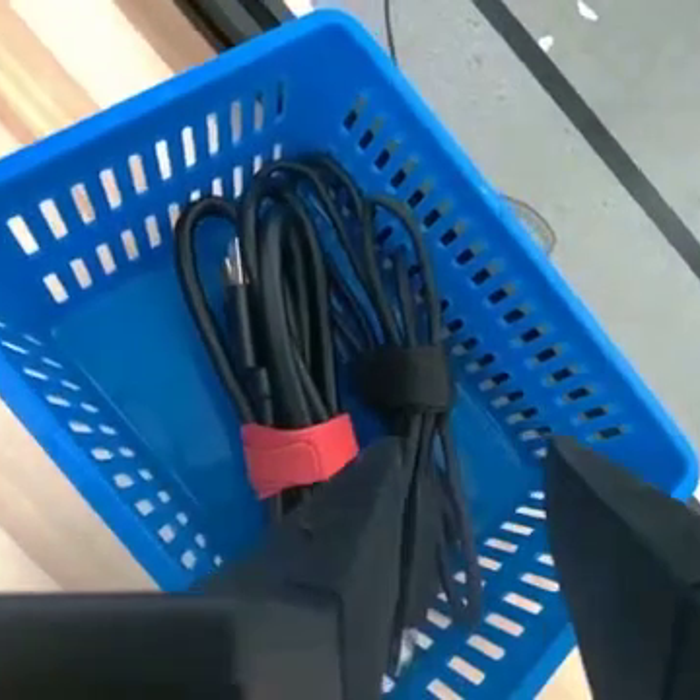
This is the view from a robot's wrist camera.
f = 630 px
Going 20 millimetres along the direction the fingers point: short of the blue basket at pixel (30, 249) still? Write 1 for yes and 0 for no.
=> 1
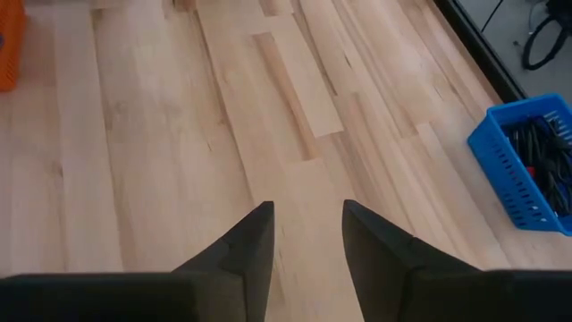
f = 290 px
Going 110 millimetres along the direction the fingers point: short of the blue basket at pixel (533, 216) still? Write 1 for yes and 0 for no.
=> 1
